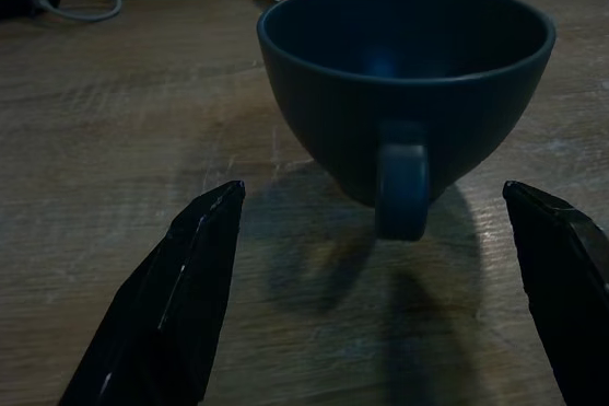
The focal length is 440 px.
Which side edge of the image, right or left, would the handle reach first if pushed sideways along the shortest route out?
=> right
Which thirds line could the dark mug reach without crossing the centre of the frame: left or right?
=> right
